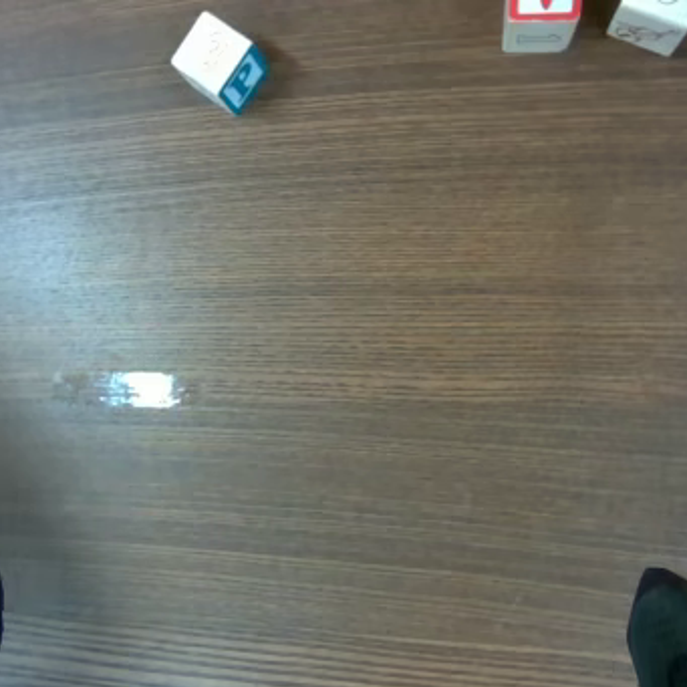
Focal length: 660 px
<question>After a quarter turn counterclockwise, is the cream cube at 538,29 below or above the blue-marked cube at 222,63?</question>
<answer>above</answer>
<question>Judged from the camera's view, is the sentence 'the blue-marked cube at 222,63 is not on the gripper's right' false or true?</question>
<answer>true</answer>
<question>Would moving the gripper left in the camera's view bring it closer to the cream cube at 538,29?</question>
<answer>no</answer>
